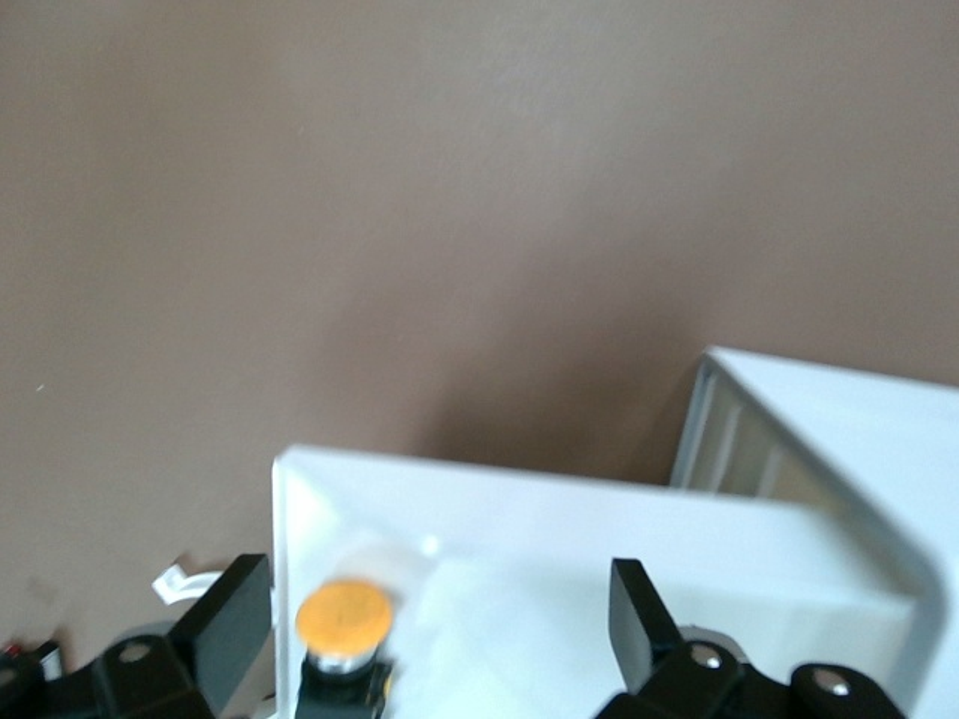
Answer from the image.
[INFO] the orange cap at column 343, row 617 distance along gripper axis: 9.1 cm
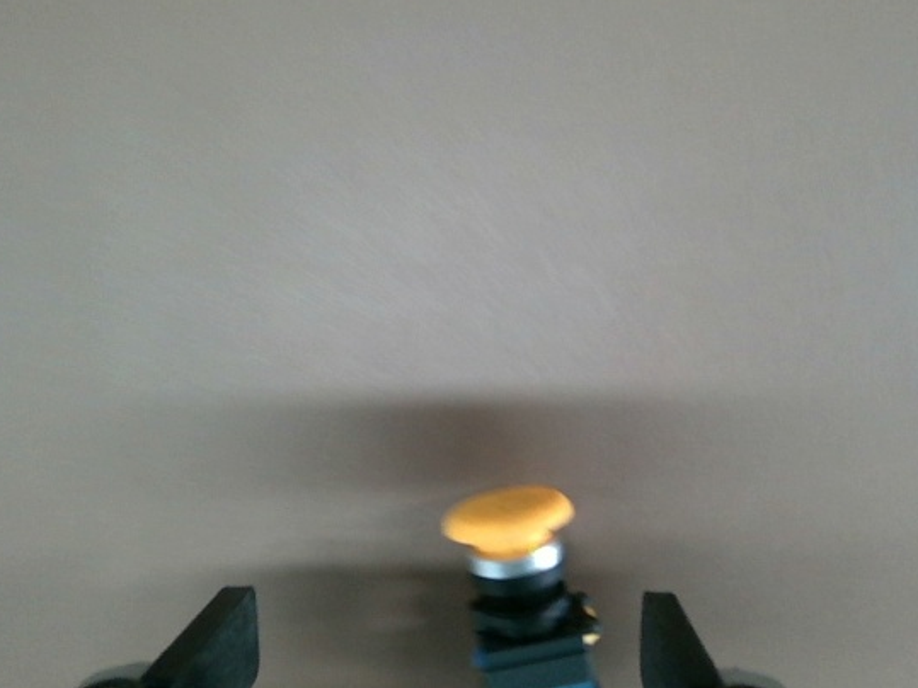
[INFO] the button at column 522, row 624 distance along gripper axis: 3.7 cm
